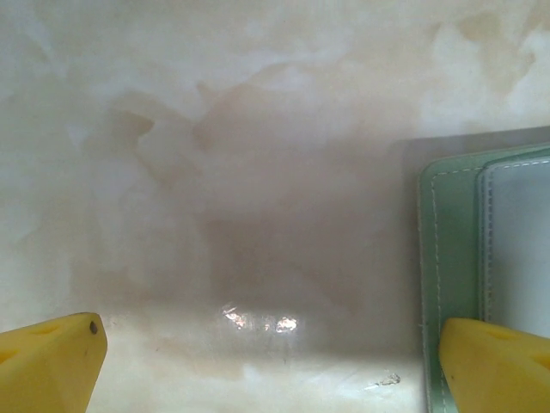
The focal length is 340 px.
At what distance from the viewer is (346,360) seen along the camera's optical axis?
10.5 cm

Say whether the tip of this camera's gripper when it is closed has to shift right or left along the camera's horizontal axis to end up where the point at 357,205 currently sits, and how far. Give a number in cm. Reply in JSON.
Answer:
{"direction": "right", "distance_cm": 2.4}

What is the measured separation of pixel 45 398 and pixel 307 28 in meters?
0.107

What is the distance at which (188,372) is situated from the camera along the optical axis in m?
0.112

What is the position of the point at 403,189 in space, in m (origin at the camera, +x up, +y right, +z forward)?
(0.005, 0.037, 0.094)

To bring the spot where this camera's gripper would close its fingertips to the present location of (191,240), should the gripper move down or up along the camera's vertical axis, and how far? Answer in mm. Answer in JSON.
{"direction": "up", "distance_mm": 25}

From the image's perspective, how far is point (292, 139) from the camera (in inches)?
3.73

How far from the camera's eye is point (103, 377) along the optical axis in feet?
0.379

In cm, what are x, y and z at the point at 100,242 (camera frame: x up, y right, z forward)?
(-1.0, -5.3, 10.6)

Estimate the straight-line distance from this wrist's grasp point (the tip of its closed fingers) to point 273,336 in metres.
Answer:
0.014

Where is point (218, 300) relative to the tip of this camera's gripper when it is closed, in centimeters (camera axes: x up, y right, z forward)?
(0.6, -1.7, 1.2)

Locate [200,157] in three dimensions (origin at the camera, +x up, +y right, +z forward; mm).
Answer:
(15, -20, 98)

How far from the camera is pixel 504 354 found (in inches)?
2.78

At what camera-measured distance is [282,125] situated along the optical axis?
0.094 meters

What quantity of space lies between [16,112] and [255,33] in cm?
7.6

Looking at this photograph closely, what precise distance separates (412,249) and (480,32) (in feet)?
0.193

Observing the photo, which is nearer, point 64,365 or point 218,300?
point 64,365

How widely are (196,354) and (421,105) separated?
101 millimetres

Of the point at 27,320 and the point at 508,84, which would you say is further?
the point at 27,320

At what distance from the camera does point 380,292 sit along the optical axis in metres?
0.100

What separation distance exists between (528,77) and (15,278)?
0.538ft

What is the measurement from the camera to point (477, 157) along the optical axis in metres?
0.088

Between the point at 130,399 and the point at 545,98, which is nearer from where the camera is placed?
the point at 545,98

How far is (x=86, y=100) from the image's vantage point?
3.89 inches

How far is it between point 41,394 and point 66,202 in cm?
5.6
